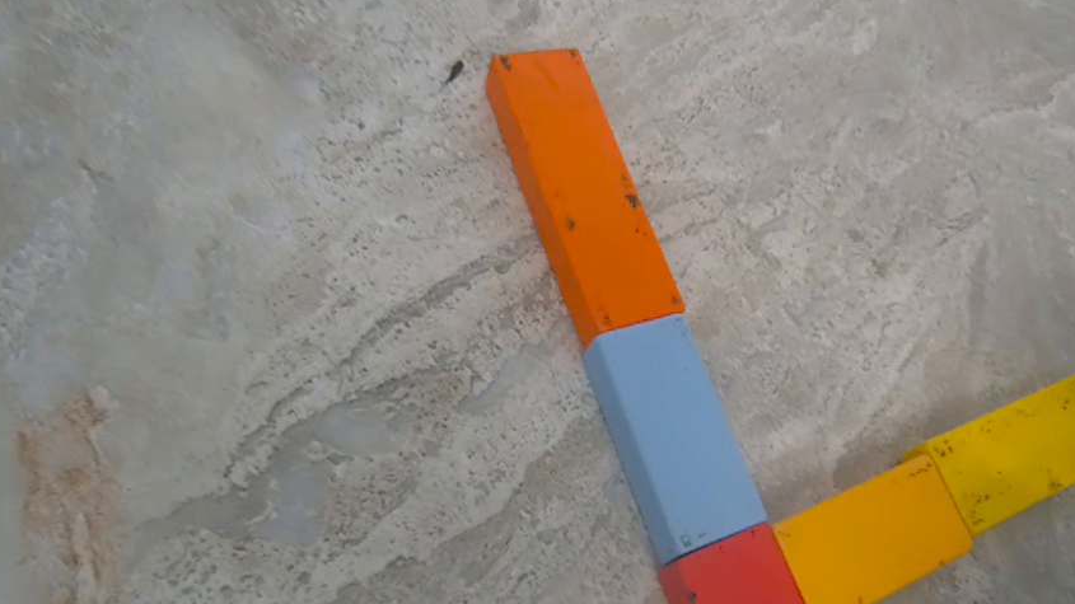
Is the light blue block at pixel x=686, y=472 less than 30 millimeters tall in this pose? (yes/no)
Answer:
Yes.
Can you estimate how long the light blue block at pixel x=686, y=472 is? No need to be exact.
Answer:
59 millimeters.
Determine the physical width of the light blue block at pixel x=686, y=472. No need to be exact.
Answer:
31 millimeters.
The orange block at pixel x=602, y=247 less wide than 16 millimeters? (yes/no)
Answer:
No.
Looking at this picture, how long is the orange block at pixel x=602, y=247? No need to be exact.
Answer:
86 millimeters.
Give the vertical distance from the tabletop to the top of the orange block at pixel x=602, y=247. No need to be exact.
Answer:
15 millimeters.
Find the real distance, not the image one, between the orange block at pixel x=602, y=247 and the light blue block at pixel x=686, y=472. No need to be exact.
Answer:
65 millimeters.
